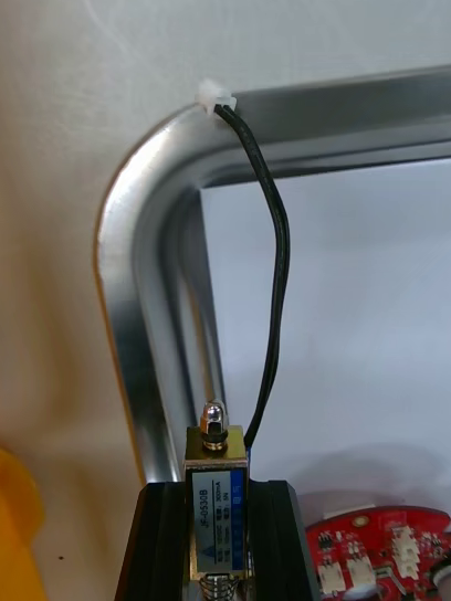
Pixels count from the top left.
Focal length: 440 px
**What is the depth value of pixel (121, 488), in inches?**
6.4 in

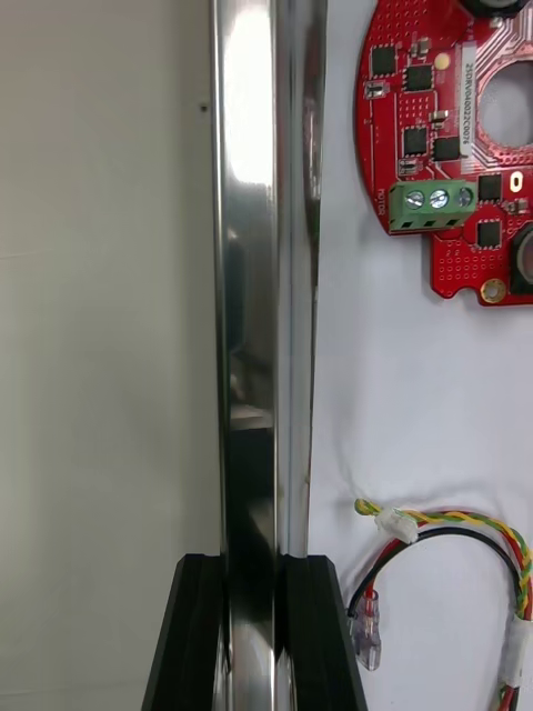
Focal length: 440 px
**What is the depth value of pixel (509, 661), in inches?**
5.7 in

